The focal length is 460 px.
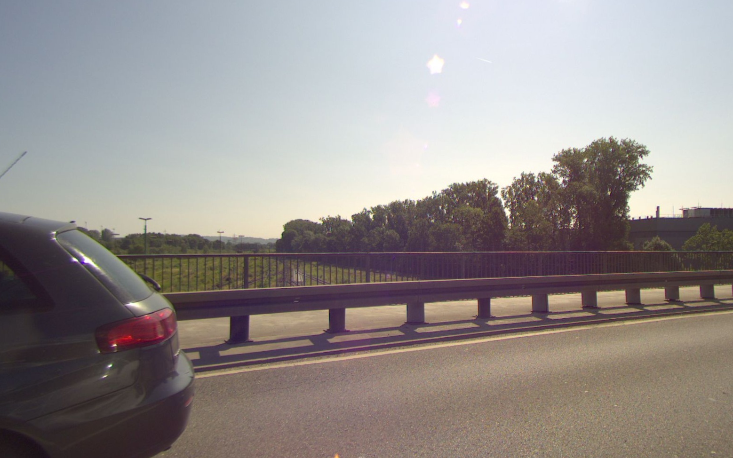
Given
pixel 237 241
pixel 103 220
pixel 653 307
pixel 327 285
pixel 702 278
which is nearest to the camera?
pixel 103 220

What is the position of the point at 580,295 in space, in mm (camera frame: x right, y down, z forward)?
(4208, 1257, 8805)

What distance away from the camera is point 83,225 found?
239 centimetres

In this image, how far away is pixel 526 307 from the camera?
26.9 ft

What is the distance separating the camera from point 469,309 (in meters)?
7.89

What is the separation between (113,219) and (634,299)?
31.9 feet

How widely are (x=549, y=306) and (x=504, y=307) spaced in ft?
3.05

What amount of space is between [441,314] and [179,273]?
18.1 ft

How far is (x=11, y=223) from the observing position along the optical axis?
2.29 meters

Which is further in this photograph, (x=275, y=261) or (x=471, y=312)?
(x=471, y=312)

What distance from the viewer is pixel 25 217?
2.29 metres

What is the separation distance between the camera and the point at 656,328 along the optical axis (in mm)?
6890

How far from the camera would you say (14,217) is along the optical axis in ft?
7.43

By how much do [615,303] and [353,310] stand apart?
17.1ft

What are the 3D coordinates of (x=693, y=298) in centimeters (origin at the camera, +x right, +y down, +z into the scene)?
(713, 146, 962)

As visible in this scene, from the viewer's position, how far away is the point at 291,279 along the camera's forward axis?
2812mm

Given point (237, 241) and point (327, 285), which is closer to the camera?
point (237, 241)

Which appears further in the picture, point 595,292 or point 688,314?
point 595,292

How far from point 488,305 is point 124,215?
23.4 feet

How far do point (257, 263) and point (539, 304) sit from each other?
6755mm

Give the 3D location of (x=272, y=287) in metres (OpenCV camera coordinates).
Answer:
(-0.53, 0.32, 2.68)

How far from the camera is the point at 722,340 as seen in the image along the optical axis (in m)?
6.13

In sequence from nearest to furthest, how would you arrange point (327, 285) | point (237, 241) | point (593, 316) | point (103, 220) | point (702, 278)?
1. point (103, 220)
2. point (237, 241)
3. point (327, 285)
4. point (593, 316)
5. point (702, 278)
